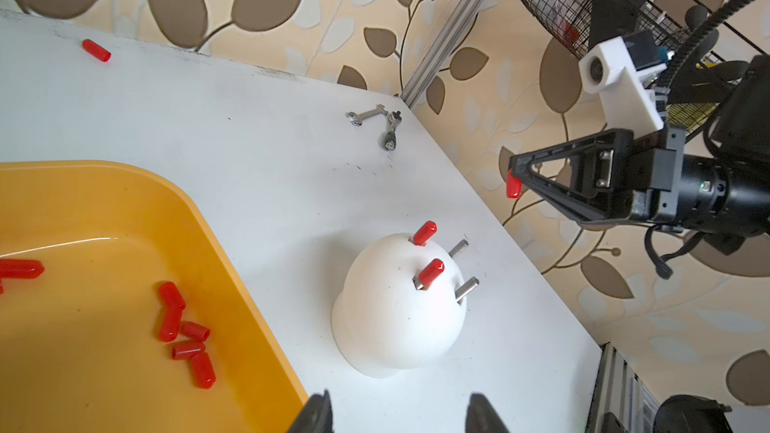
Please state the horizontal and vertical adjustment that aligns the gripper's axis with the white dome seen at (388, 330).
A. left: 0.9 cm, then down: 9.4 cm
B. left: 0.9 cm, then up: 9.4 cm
A
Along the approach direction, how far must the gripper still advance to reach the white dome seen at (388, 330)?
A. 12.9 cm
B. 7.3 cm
A
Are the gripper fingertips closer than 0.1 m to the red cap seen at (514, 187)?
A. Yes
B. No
B
